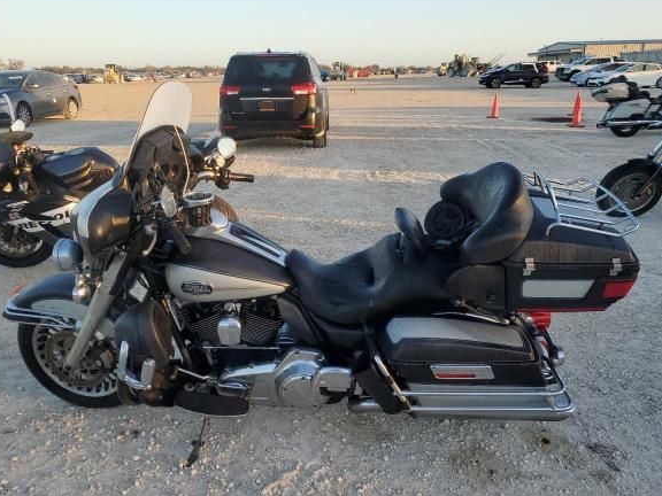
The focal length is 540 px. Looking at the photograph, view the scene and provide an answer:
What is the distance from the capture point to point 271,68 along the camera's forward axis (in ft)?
32.7

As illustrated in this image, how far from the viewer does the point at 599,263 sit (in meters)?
2.19

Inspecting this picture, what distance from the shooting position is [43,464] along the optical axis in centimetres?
257

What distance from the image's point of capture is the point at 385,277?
245 cm

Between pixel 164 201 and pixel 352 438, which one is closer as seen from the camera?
pixel 164 201

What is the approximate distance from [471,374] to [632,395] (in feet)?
4.28

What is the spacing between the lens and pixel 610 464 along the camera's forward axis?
2.58 metres

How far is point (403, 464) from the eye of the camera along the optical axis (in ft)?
8.55

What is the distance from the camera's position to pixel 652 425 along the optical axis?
9.29 ft

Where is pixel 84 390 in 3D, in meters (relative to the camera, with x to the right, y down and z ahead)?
(-1.39, 0.81, 2.99)

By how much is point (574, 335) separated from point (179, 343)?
2.68 meters

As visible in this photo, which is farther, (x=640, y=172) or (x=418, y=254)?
(x=640, y=172)

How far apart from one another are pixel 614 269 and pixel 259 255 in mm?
1497

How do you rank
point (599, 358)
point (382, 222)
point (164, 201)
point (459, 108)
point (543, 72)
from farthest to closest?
point (543, 72) > point (459, 108) > point (382, 222) > point (599, 358) > point (164, 201)

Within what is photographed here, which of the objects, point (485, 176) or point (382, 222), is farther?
point (382, 222)

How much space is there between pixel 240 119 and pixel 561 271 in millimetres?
8420

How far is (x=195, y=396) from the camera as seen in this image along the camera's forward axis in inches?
101

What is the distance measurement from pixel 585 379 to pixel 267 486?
2.00 m

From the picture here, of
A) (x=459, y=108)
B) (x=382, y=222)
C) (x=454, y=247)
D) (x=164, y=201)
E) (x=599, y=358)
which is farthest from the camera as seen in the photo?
(x=459, y=108)

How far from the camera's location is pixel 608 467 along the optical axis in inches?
101

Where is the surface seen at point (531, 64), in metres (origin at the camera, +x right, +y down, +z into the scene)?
(11.83, -10.82, 32.26)

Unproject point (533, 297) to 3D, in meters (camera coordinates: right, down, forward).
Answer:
(0.84, 0.21, 2.24)

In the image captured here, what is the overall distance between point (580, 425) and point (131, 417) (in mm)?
2410
